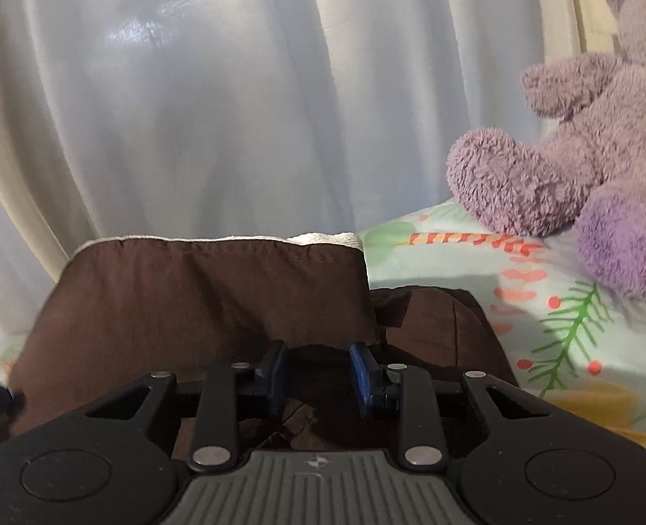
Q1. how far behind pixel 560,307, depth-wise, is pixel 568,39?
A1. 0.146 meters

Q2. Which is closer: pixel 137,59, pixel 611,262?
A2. Pixel 611,262

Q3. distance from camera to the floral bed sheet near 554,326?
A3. 0.202 meters

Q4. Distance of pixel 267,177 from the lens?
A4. 0.442 meters

